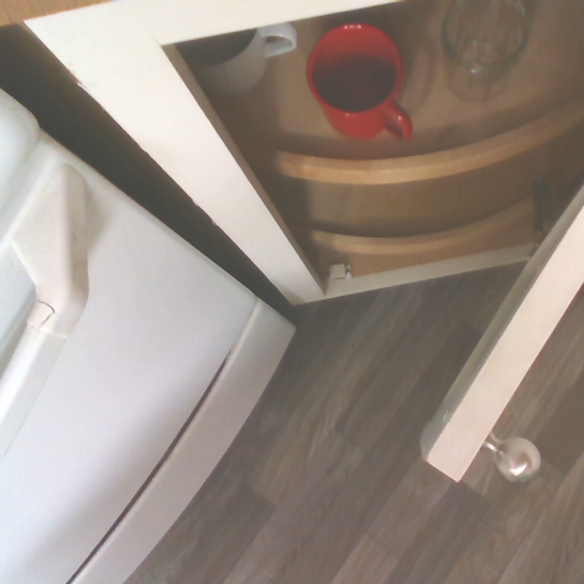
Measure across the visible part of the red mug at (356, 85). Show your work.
Physical size ≈ 10.9 cm
Edges: (346, 25), (365, 138)
Size in the image = sqrt((365 - 346)^2 + (138 - 25)^2) = 115 px
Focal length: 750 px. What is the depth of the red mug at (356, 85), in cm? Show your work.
Depth = focal length * physical size / size in the image = 750 * 10.9 / 115 = 71.1 cm
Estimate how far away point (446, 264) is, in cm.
114.6
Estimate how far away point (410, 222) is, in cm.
108.1
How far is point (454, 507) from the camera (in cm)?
112.7
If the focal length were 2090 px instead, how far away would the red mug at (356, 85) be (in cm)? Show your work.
Depth = focal length * physical size / size in the image = 2090 * 10.9 / 115 = 198.1 cm
